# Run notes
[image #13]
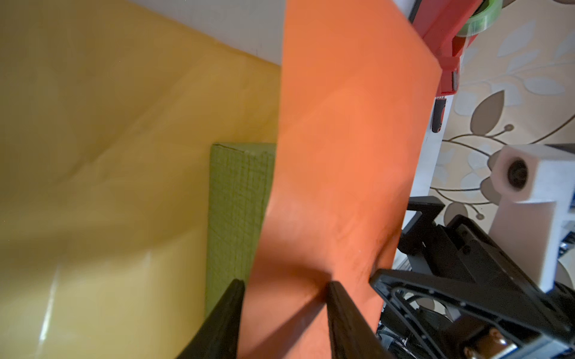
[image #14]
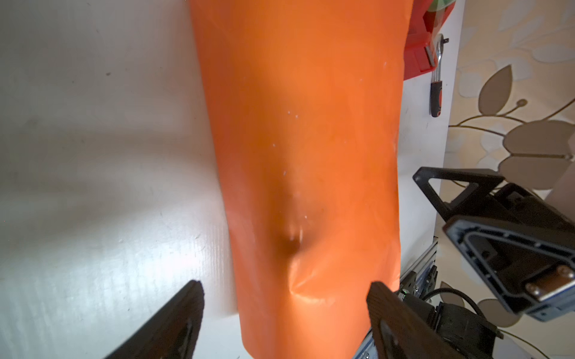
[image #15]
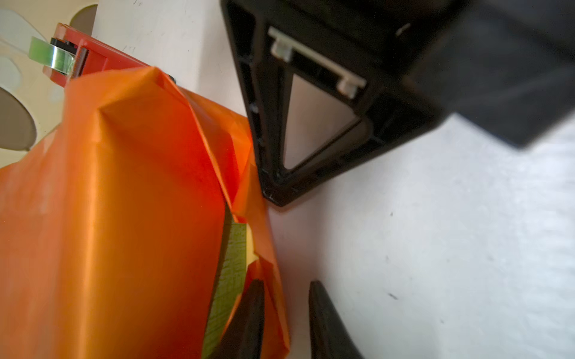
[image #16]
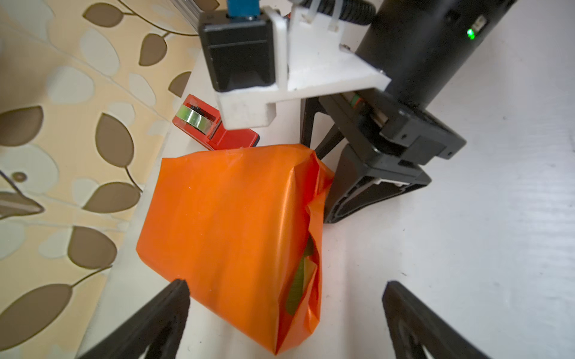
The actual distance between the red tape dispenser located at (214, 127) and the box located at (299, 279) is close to 20.7 cm.
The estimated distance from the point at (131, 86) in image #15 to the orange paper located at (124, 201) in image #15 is 3.6 cm.
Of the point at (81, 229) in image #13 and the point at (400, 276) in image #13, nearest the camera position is the point at (81, 229) in image #13.
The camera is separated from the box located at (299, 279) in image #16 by 15.6 cm.
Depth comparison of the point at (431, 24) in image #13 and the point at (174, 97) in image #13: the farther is the point at (431, 24) in image #13.
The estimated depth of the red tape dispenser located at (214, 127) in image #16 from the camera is 26.7 cm.
